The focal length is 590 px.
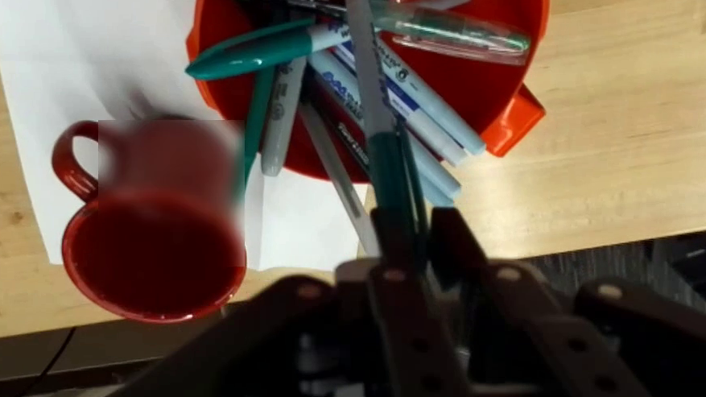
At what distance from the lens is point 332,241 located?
0.399 metres

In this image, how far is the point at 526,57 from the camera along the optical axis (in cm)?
24.3

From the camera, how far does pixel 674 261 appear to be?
1790mm

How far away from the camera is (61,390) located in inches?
62.83

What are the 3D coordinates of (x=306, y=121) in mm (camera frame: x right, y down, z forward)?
(-22, -35, 268)

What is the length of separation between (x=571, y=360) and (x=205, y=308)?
24.6cm

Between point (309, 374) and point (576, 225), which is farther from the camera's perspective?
point (576, 225)

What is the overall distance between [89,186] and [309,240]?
15.7 cm

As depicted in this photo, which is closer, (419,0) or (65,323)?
(419,0)

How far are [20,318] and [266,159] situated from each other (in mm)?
291

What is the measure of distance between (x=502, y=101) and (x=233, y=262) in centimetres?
15.3

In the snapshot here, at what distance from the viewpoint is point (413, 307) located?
110mm

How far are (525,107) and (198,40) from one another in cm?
14.3

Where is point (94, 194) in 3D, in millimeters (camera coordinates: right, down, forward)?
(-125, -2, 278)

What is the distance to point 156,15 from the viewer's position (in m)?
0.296

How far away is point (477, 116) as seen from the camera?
0.868ft

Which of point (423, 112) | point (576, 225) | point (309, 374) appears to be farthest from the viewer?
point (576, 225)

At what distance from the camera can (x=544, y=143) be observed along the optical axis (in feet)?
1.215

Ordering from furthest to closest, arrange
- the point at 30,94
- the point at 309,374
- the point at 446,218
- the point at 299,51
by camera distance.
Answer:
the point at 30,94 > the point at 299,51 > the point at 446,218 > the point at 309,374

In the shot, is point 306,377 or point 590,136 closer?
point 306,377

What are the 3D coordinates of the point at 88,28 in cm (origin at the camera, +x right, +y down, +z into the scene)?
(-13.8, -8.8, 29.6)

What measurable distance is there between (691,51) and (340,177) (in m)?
0.222

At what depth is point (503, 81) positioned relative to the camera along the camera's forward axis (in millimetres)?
256
